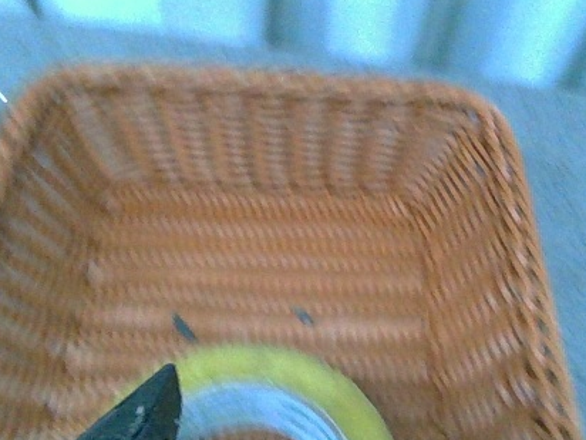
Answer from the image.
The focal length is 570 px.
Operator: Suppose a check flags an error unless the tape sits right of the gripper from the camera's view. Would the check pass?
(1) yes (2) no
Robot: 2
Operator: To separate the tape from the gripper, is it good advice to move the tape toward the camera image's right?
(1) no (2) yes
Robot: 1
